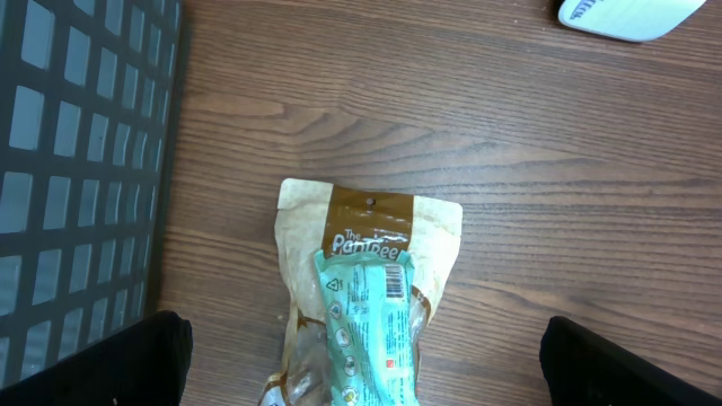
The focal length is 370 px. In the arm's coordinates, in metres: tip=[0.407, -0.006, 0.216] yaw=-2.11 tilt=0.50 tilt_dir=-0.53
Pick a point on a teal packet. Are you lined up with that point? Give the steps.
Teal packet: pixel (364, 280)
Spot straight below the gripper: (362, 258)
Offset right in the image ≈ 0.002 m
Offset up in the image ≈ -0.015 m
Image right, in the arm's axes = (cos(yaw), sin(yaw)) = (cos(-2.11), sin(-2.11)) = (-0.513, -0.858)
Image up, in the arm's axes = (-sin(yaw), cos(yaw)) = (0.858, -0.513)
Move = offset right × image right + offset up × image up = 0.002 × (-0.513, -0.858) + (-0.015) × (0.858, -0.513) = (-0.014, 0.006) m
Goal = tip + move = (0.407, -0.006) + (-0.014, 0.006) = (0.393, 0.000) m
Distance to move = √((-0.014)² + 0.006²) = 0.015 m
Lined up (within 0.02 m)? 0.015 < 0.02, so yes
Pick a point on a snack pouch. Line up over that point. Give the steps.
Snack pouch: pixel (354, 235)
Spot straight below the gripper: (362, 258)
Offset right in the image ≈ -0.007 m
Offset up in the image ≈ 0.017 m
Image right, in the arm's axes = (cos(yaw), sin(yaw)) = (cos(-2.11), sin(-2.11)) = (-0.513, -0.858)
Image up, in the arm's axes = (-sin(yaw), cos(yaw)) = (0.858, -0.513)
Move = offset right × image right + offset up × image up = -0.007 × (-0.513, -0.858) + 0.017 × (0.858, -0.513) = (0.018, -0.003) m
Goal = tip + move = (0.407, -0.006) + (0.018, -0.003) = (0.425, -0.009) m
Distance to move = √(0.018² + (-0.003)²) = 0.018 m
Lined up before moving (within 0.02 m)? 0.018 < 0.02, so yes
